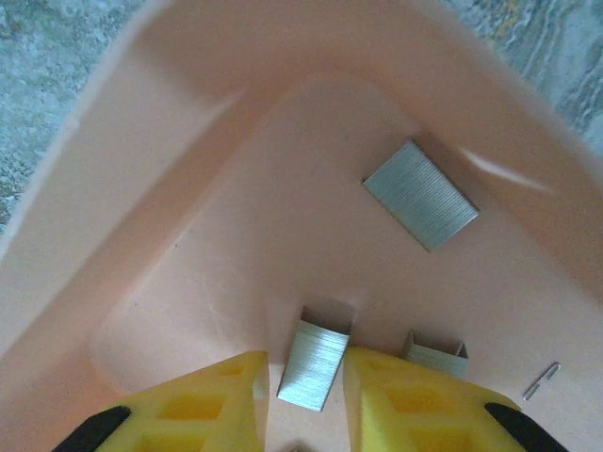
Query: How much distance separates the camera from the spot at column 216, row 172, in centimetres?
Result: 8.0 cm
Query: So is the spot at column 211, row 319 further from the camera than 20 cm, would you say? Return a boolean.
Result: False
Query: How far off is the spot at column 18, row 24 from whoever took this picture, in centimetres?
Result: 8.0 cm
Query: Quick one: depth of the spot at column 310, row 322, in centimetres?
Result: 9.1 cm
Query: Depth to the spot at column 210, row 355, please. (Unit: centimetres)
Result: 10.1 cm
